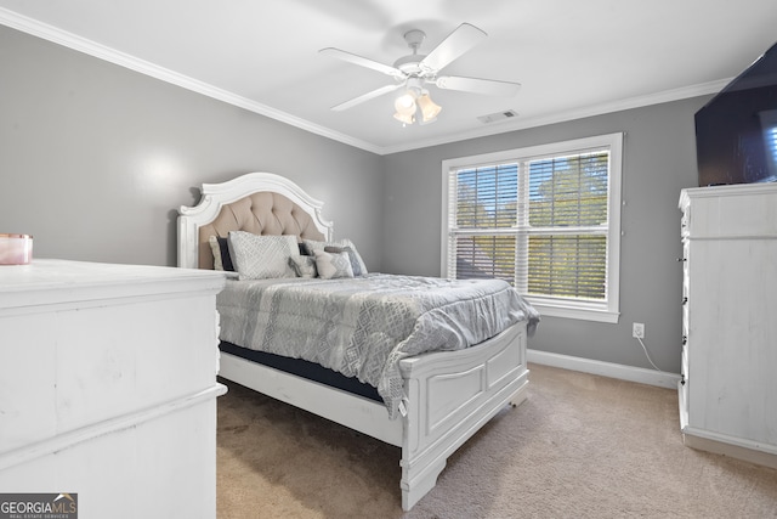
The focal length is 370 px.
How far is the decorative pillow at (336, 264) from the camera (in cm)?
278.7
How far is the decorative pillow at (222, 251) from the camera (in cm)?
273.4
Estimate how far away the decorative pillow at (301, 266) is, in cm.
282.4
